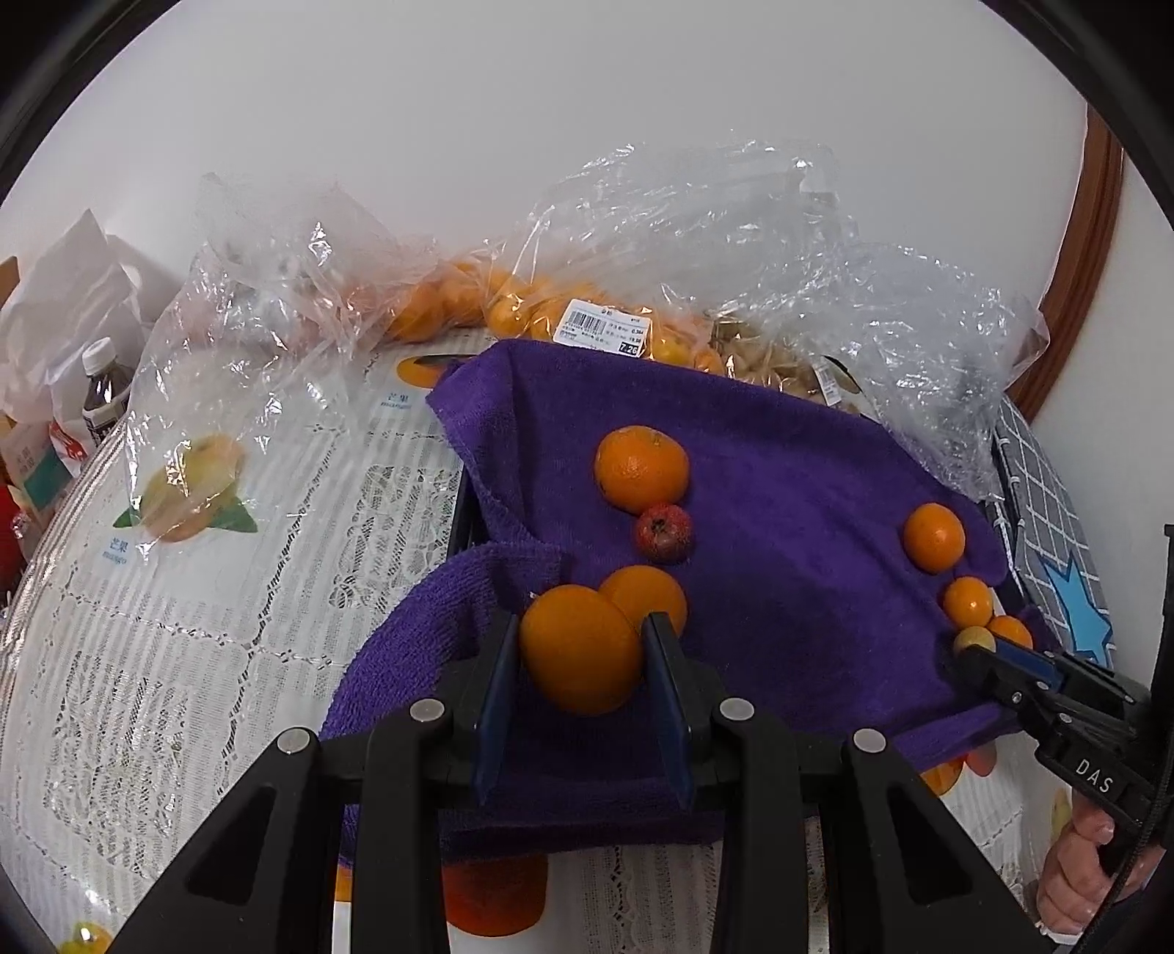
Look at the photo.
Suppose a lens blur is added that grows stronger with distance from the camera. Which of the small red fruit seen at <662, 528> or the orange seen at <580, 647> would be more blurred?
The small red fruit
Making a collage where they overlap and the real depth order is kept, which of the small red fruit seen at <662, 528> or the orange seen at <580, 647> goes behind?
The small red fruit
